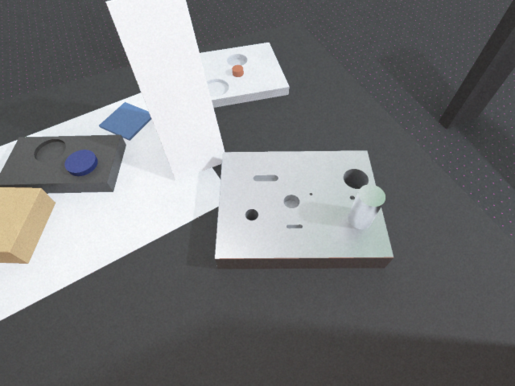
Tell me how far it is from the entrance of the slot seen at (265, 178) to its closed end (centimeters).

0.7

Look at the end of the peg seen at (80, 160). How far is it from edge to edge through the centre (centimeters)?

4.1

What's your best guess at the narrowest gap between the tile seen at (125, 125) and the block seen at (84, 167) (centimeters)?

0.9

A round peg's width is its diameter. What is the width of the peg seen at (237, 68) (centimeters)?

2.0

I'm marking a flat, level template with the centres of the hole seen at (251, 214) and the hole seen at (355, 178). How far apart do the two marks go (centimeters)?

14.7

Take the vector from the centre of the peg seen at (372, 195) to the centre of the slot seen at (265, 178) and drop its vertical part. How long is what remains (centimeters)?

13.0

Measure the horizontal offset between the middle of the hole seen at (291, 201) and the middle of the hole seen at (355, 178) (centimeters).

9.4

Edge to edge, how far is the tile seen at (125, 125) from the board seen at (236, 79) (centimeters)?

7.5

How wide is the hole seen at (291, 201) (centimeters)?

2.0

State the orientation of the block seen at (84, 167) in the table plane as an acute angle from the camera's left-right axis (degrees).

1

